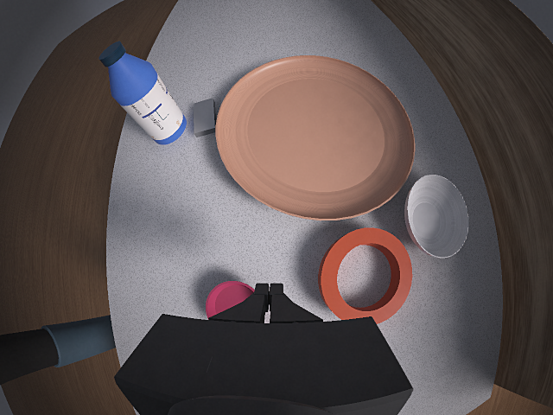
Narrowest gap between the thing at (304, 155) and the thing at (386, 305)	0.014m
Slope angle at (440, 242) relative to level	36 deg
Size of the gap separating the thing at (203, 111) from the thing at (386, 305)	0.220m
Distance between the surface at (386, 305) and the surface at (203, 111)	0.355m
